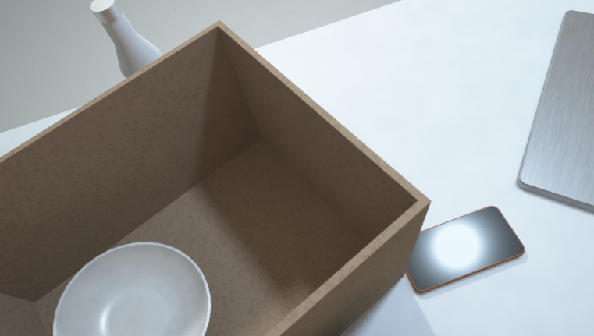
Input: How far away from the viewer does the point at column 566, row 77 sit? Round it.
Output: Approximately 23 inches.
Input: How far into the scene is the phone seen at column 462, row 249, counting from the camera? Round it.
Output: Approximately 19 inches.
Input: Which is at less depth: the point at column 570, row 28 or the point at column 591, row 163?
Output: The point at column 591, row 163.
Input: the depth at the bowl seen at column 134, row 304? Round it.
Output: Approximately 18 inches.
